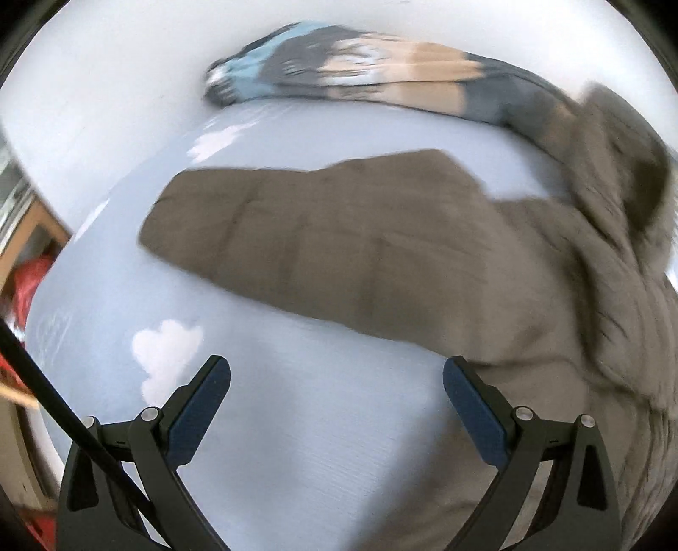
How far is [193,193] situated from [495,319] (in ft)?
1.07

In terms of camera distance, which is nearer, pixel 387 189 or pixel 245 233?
pixel 387 189

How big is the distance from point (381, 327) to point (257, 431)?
0.387 ft

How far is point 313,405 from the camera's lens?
17.1 cm

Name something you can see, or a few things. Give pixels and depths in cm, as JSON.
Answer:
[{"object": "blue sheet", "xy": [297, 445], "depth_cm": 15.7}]

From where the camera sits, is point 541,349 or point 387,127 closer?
point 541,349

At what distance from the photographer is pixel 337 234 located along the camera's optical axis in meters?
0.20

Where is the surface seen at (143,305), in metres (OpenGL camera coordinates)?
(-0.210, -0.024, -0.226)

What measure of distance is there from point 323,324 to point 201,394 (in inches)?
5.07

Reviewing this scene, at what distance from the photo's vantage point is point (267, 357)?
19.3 cm

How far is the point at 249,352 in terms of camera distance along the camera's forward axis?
0.642 feet

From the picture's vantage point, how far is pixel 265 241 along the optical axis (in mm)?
223

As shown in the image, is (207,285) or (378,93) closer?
(207,285)

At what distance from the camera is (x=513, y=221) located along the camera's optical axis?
0.22 meters

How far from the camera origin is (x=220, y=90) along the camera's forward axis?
472 millimetres

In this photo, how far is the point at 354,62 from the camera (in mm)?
386

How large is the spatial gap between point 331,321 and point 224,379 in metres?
0.11

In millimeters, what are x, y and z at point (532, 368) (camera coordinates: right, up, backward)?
(131, -57, -132)
